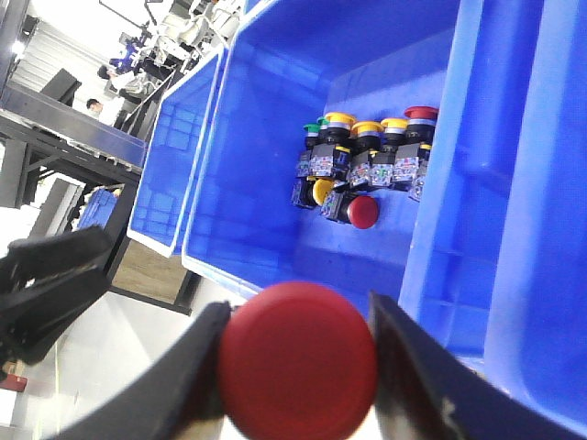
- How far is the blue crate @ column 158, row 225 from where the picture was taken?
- 104 centimeters
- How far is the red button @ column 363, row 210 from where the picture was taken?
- 51 centimeters
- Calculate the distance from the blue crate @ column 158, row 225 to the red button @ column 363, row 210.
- 67 centimeters
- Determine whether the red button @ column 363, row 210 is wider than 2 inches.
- no
